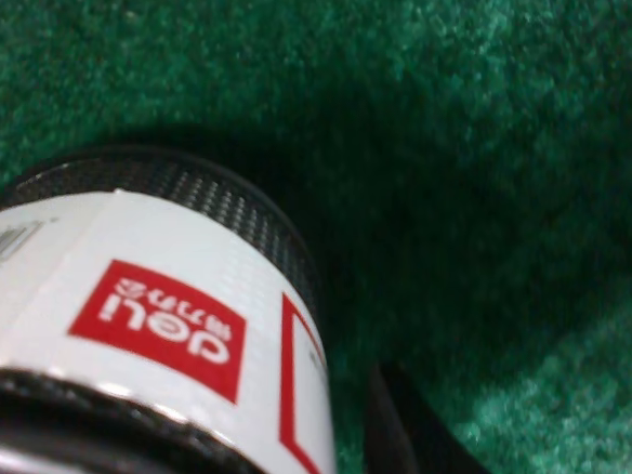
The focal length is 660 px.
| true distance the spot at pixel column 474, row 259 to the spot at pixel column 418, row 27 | 2 in |
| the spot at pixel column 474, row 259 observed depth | 7 in |
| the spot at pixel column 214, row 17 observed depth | 6 in |
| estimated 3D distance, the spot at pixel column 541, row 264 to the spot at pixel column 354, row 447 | 3 in |
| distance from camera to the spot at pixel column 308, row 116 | 6 in |
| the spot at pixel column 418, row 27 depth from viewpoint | 6 in |
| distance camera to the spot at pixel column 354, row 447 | 7 in |
